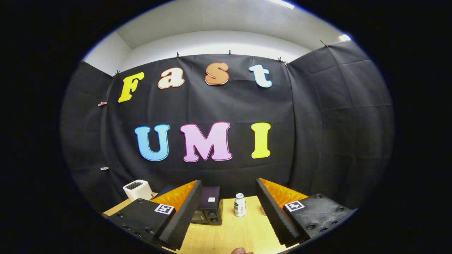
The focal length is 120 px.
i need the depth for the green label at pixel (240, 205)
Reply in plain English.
Relative to the camera, the green label at pixel (240, 205) sits at a depth of 47.4 cm.

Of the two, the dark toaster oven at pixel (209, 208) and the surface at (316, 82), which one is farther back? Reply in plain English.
Of the dark toaster oven at pixel (209, 208) and the surface at (316, 82), the more distant from the viewpoint is the surface at (316, 82).

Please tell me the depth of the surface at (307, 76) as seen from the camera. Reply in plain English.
The camera sees the surface at (307, 76) at a depth of 77.0 cm.

